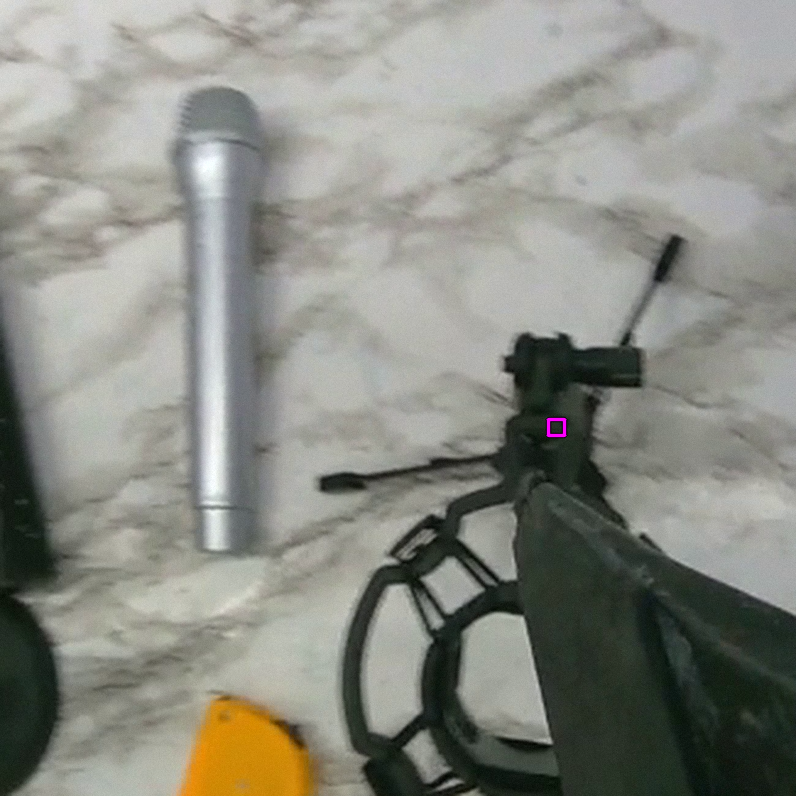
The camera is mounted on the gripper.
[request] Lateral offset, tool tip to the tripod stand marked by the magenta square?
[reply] Right 85 millimetres.
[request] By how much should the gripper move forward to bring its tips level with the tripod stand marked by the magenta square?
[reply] Roughly 92 millimetres.
